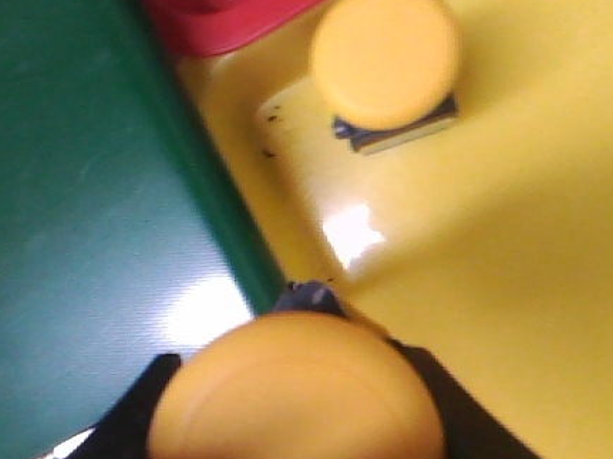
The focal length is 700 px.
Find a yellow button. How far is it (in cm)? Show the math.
Position in the image: (386, 44)
Endpoints: (312, 54), (458, 54)
Size in the image = 458 - 312 = 146 px
Actual size ≈ 3.8 cm
Depth = focal length × actual size / size in the image = 700 × 3.8 / 146 = 18.2 cm
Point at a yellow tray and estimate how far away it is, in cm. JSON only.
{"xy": [553, 240], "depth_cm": 24.6}
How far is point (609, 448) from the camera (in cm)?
24.1
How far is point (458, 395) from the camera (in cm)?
9.7
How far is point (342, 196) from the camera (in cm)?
25.8
